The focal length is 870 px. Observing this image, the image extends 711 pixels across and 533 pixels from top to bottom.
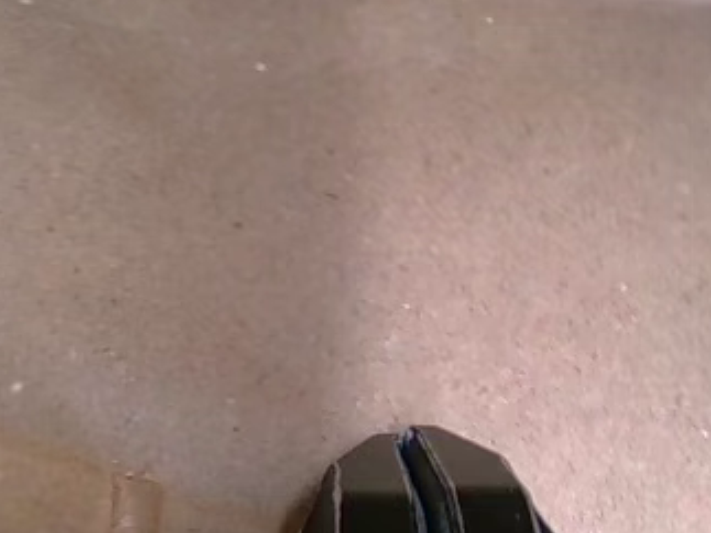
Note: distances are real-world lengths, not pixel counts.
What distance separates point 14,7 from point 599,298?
92 millimetres

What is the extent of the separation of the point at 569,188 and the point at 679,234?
0.055 feet

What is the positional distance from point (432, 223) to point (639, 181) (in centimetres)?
3.1

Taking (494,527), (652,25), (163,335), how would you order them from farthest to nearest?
(652,25) → (163,335) → (494,527)

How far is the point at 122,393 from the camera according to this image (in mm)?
96

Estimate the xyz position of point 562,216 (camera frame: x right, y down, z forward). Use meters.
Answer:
(0.028, -0.006, 0.119)

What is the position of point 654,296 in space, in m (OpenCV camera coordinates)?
(0.040, 0.004, 0.117)

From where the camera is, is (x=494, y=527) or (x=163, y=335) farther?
(x=163, y=335)

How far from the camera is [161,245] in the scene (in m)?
0.110

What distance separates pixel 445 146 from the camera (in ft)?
0.408

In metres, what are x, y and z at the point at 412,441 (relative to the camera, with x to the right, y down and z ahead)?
(0.006, 0.019, 0.094)

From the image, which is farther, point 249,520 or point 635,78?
point 635,78

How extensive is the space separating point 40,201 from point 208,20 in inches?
1.39

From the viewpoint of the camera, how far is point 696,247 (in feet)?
0.396

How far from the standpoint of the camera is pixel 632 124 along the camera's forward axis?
0.127 meters

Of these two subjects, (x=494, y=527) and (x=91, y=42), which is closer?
(x=494, y=527)

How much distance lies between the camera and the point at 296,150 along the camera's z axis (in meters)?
0.121

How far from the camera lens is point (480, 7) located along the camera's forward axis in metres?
0.140

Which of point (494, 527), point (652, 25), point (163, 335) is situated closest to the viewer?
point (494, 527)

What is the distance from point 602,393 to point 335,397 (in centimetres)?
3.5

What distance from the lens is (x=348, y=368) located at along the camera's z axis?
0.344 ft

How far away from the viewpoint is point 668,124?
12.5cm

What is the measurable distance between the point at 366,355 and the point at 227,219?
0.086 ft
